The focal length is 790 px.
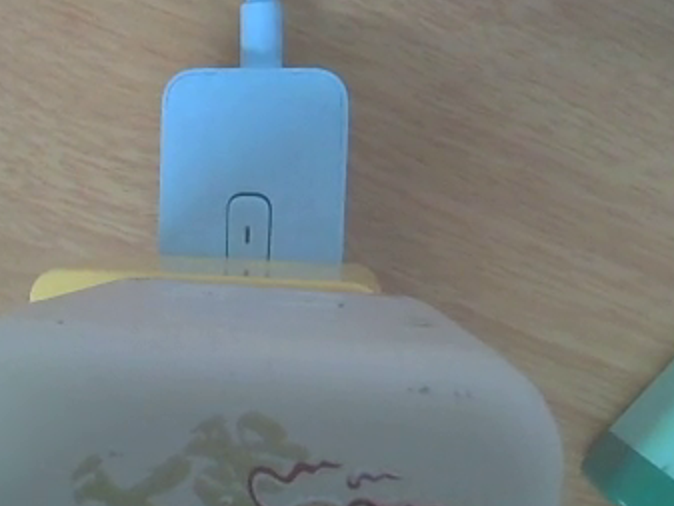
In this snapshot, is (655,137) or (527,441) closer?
(527,441)

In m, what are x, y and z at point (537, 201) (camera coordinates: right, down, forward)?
(0.049, -0.013, 0.207)

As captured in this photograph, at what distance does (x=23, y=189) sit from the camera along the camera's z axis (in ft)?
0.695

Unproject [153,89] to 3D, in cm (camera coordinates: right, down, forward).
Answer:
(-5.0, -4.4, 20.9)

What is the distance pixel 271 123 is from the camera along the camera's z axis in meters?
0.182

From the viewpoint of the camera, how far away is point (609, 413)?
0.209 m

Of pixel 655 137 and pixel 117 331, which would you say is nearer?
pixel 117 331

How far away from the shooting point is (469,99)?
8.16 inches

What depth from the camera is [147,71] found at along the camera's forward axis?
20.9 centimetres

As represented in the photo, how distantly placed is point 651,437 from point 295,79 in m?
0.113

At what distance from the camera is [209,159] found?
18.2 cm

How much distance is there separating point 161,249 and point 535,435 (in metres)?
0.131

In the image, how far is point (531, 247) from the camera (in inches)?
8.19

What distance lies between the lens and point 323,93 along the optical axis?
0.595ft

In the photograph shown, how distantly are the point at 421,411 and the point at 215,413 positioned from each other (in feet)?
0.055

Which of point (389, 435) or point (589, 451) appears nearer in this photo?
point (389, 435)

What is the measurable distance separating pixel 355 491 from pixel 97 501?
21 mm

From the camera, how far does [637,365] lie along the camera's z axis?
0.683 feet

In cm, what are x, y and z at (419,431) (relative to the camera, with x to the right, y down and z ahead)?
(0.7, 1.4, 6.5)
